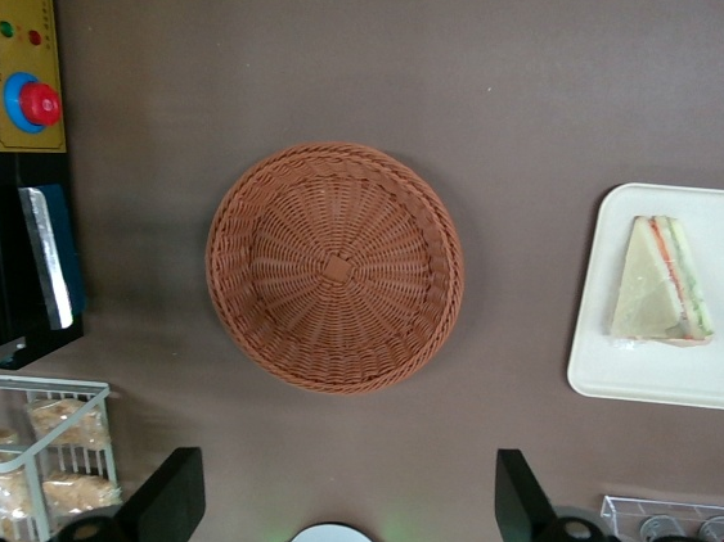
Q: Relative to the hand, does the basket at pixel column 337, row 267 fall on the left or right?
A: left
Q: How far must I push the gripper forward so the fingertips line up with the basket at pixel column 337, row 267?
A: 17.5 in
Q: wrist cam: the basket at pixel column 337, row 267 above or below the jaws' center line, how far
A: 0.6 in up
